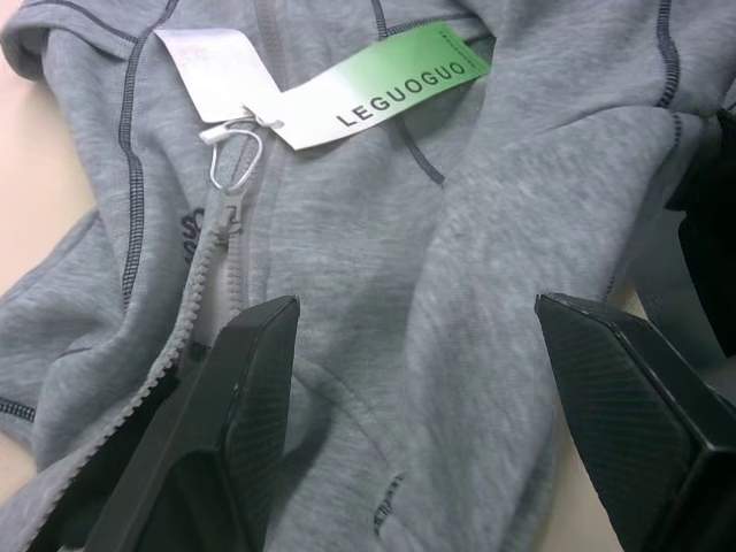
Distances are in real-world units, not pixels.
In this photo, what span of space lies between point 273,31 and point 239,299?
0.416 ft

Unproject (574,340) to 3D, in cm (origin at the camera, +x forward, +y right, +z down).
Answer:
(8.6, 3.9, 1.2)

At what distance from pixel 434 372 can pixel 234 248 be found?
0.244 feet

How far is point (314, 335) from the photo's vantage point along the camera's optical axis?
0.460 ft

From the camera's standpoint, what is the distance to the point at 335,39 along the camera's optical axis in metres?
0.20

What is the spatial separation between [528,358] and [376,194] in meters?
0.08

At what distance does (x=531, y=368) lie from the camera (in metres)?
0.12

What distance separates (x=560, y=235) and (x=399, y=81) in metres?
0.09

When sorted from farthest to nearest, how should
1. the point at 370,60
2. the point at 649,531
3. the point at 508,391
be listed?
1. the point at 370,60
2. the point at 508,391
3. the point at 649,531

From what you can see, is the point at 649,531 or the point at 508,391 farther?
the point at 508,391

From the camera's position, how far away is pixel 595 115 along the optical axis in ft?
0.48

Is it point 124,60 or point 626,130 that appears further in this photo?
point 124,60

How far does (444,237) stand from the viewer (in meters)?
0.14

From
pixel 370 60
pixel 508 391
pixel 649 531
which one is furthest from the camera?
pixel 370 60

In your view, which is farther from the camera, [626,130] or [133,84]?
[133,84]

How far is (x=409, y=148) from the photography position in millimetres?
175

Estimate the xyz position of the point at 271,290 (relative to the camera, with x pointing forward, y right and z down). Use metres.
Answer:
(0.145, -0.030, 0.004)

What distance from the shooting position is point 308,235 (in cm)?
15.0

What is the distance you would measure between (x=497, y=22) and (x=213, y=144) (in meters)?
0.12

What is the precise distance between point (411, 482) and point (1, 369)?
142 mm

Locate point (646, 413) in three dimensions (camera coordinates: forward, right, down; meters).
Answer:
(0.066, 0.041, 0.020)

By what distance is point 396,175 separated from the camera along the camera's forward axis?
16.8cm

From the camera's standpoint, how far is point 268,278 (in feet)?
0.48
